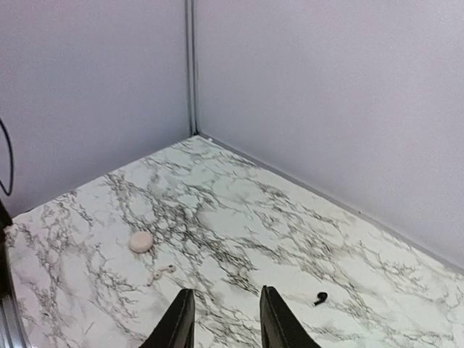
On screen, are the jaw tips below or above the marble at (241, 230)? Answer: Below.
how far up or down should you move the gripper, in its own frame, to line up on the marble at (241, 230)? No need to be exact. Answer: Down: 25 centimeters.
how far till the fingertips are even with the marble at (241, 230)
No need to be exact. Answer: 35 centimeters.
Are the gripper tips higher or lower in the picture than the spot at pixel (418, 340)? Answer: Higher.
